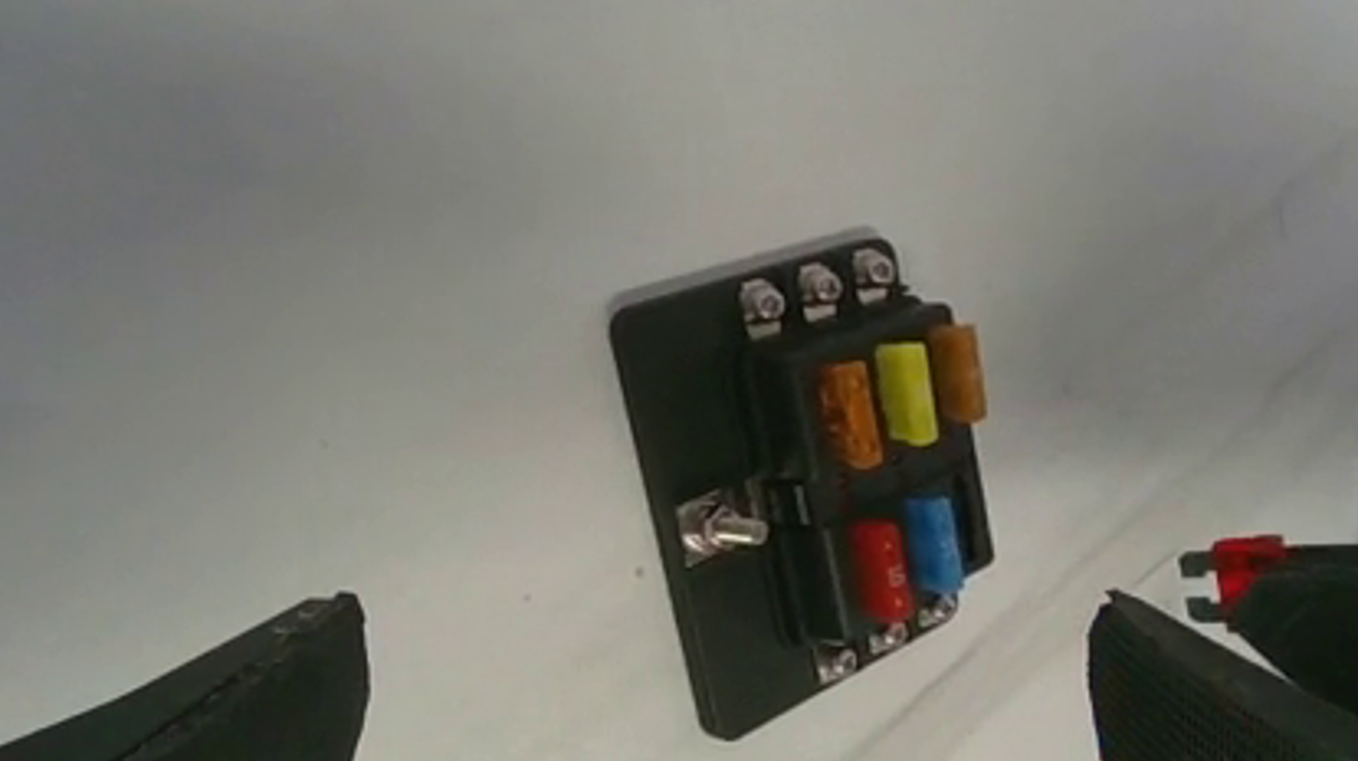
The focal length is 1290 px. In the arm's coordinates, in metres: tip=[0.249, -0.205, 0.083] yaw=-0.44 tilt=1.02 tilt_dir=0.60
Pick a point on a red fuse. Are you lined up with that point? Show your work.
Red fuse: pixel (874, 536)
Where the gripper would land, going straight down: (407, 555)
Offset right in the image ≈ 0.077 m
Offset up in the image ≈ 0.000 m
Image right, in the arm's axes = (cos(yaw), sin(yaw)) = (cos(-0.44), sin(-0.44)) = (0.905, -0.426)
Image up, in the arm's axes = (-sin(yaw), cos(yaw)) = (0.426, 0.905)
Move = offset right × image right + offset up × image up = 0.077 × (0.905, -0.426) + 0.000 × (0.426, 0.905) = (0.070, -0.033) m
Target = tip + move = (0.249, -0.205) + (0.070, -0.033) = (0.319, -0.238) m
Distance to move = √(0.070² + (-0.033)²) = 0.077 m
Lined up (within 0.02 m)? 0.077 ≥ 0.02, so no
